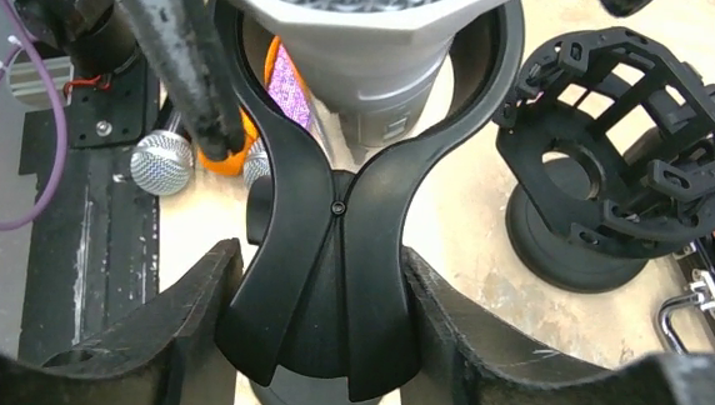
Relative to the camera, the clip at [331, 201] is deeper than the spot at pixel [91, 359] by 0.038 meters.
Along the camera's viewing axis, the spot at pixel [129, 73] is 0.497 meters out.
The spot at pixel [161, 106] lies at roughly 0.496 meters from the camera.
Looking at the spot at pixel [566, 140] and the spot at pixel [471, 388], what sits nearer the lens is the spot at pixel [471, 388].
